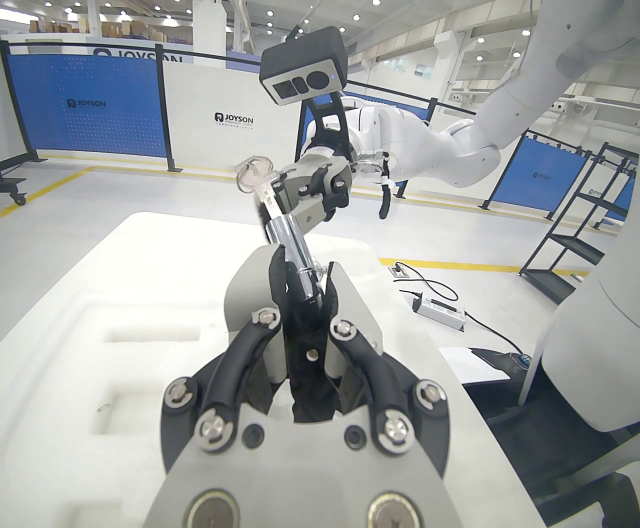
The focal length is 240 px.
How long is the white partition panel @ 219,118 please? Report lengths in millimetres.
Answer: 1396 millimeters
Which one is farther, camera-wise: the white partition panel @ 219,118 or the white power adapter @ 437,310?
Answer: the white partition panel
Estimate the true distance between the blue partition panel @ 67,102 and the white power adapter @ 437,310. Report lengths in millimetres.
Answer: 3886 millimeters
